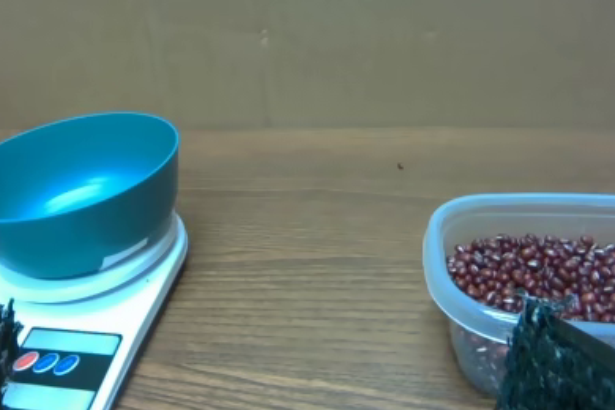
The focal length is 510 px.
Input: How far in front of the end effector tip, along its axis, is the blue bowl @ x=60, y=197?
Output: 30.9 cm
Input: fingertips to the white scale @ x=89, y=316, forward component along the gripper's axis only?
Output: 18.9 cm
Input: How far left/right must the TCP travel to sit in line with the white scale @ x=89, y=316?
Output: 11.9 cm left
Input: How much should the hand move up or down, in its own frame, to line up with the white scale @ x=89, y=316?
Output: 17.3 cm down
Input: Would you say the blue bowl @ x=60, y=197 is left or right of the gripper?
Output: left
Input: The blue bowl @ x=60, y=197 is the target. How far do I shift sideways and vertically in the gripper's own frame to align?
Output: 17.9 cm left and 15.3 cm down
